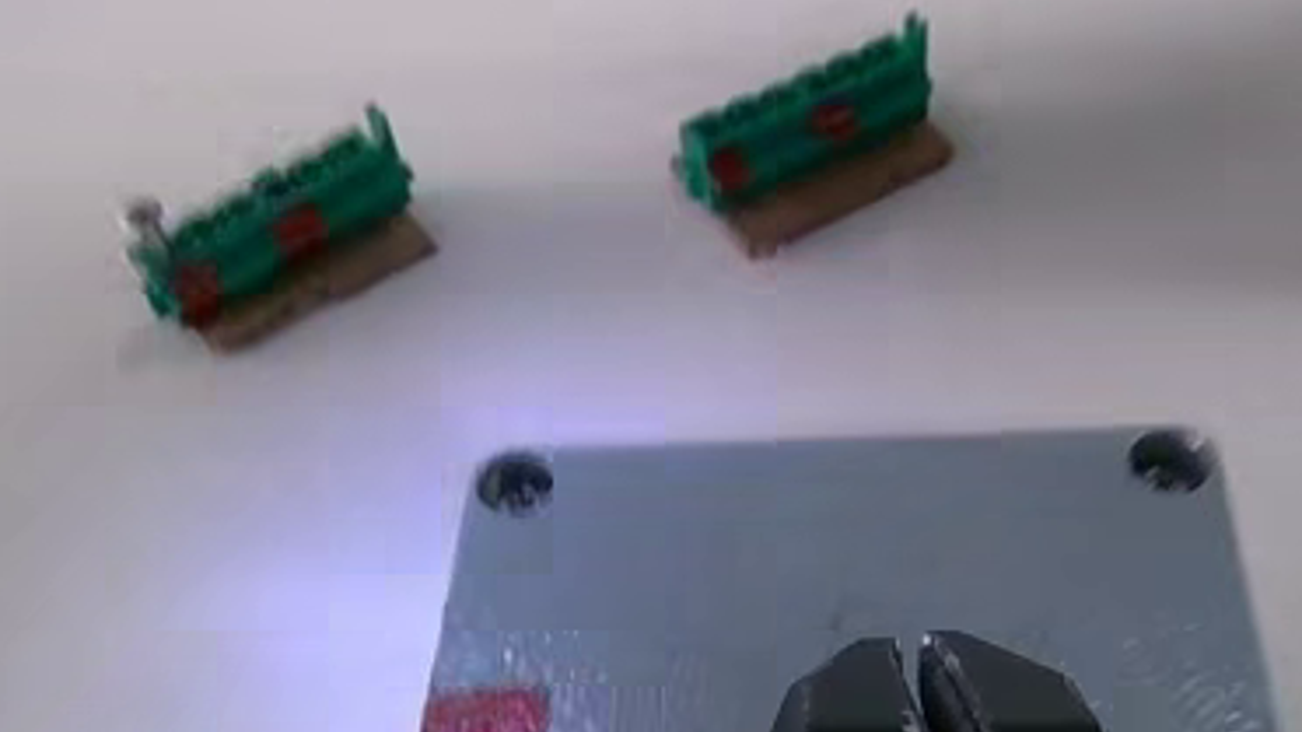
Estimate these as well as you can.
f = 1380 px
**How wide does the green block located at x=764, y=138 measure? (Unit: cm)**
1.5 cm

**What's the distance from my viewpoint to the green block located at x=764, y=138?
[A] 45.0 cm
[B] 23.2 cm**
B

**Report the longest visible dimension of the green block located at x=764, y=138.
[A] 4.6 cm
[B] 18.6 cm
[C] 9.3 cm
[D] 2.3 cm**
A

